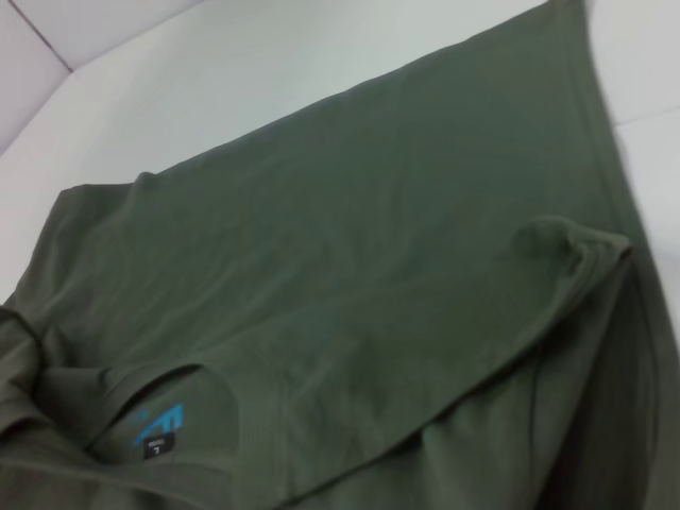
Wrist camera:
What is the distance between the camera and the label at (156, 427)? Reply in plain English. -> The label at (156, 427) lies at roughly 0.355 meters from the camera.
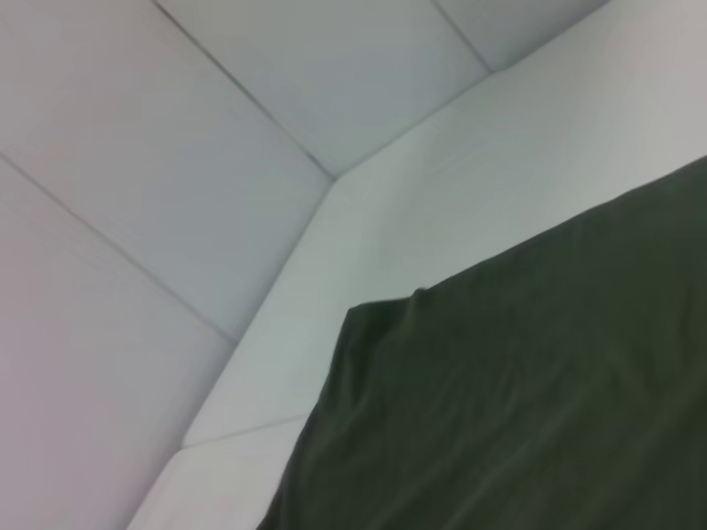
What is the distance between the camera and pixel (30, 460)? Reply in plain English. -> Pixel (30, 460) lies at roughly 0.865 meters from the camera.
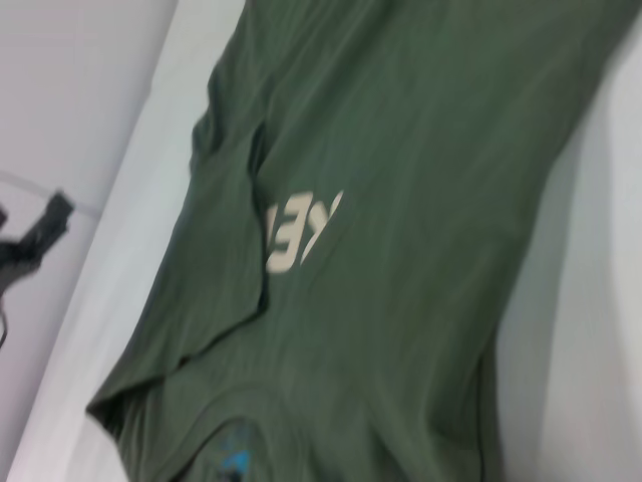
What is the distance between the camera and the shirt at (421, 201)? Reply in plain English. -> The shirt at (421, 201) lies at roughly 0.299 meters from the camera.
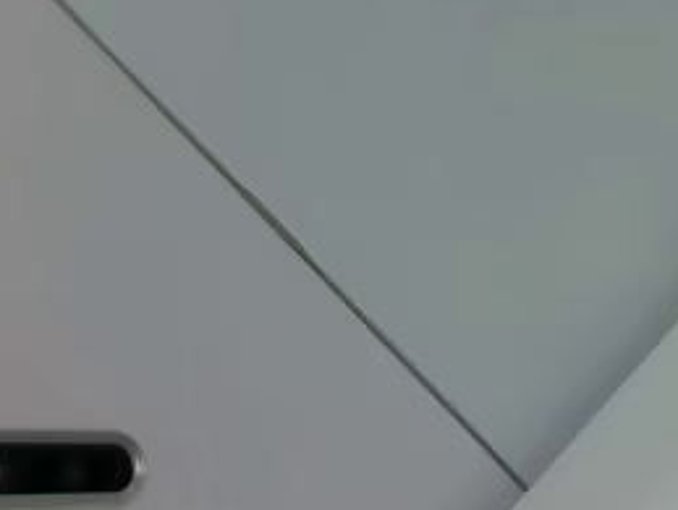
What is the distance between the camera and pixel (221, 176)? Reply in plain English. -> Pixel (221, 176) lies at roughly 0.889 meters from the camera.
